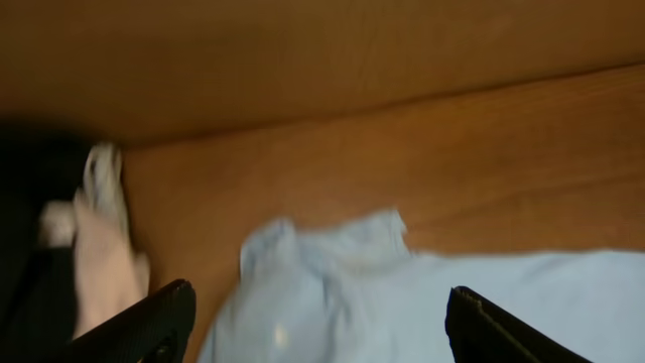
How far in the gripper's pointing direction does the black garment at pixel (43, 155) lie beyond the fingertips, in inches? -> 7.6
The black garment at pixel (43, 155) sideways from the fingers: how far, in inches? Count right as positive. -> -9.7
